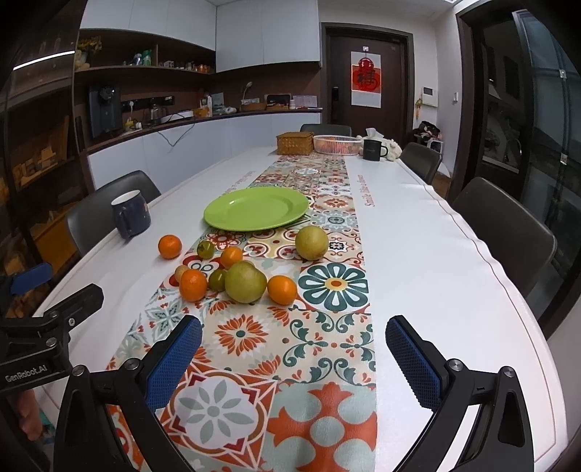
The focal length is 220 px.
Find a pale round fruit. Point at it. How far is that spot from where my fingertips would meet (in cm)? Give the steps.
Where the fingertips would meet: pixel (295, 311), depth ≈ 12.9 cm
Pale round fruit: pixel (311, 242), depth ≈ 30.1 cm
Ahead = object depth - fingertip depth = 30.1 - 12.9 = 17.2 cm
Right of the fingertips ≈ 2.3 cm
Down from the fingertips ≈ -4.6 cm
Straight-line distance = sqrt(ahead^2 + right^2 + down^2) = sqrt(17.2^2 + 2.3^2 + (-4.6)^2) = 18.0 cm
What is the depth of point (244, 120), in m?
1.860
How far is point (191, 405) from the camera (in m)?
0.152
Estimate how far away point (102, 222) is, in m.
0.444
